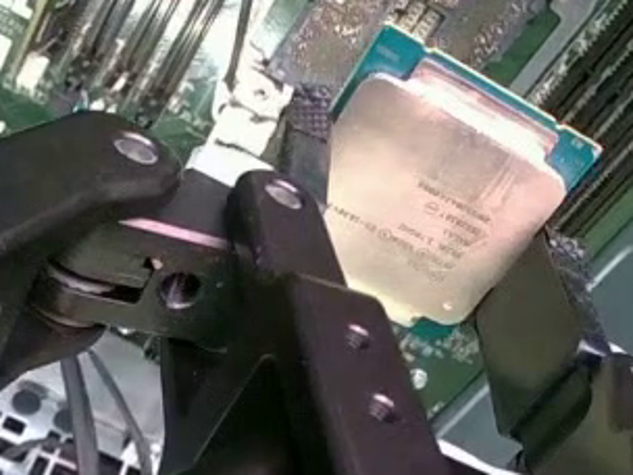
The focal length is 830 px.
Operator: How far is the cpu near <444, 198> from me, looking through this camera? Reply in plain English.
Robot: The cpu near <444, 198> lies at roughly 14.4 cm from the camera.
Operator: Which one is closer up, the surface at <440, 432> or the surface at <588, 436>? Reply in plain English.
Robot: Looking at the surface at <440, 432> and the surface at <588, 436>, the camera sits closer to the surface at <588, 436>.
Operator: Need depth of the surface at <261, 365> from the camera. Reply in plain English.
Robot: The camera sees the surface at <261, 365> at a depth of 8.8 cm.
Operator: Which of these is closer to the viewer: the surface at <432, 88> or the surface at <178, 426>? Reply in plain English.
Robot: In the comparison between the surface at <432, 88> and the surface at <178, 426>, the closer to the camera is the surface at <178, 426>.
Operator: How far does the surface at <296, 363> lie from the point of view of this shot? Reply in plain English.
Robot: From the lens, the surface at <296, 363> is about 8.1 cm away.
